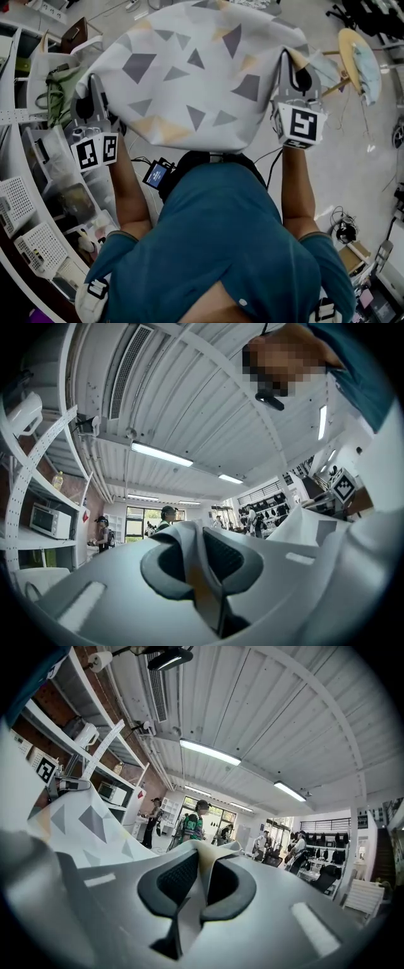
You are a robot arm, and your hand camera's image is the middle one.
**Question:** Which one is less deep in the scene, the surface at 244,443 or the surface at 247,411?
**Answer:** the surface at 247,411

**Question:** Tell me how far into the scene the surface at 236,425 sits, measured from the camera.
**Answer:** around 1.67 metres

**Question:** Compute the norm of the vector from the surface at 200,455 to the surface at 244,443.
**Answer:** around 1.12 metres

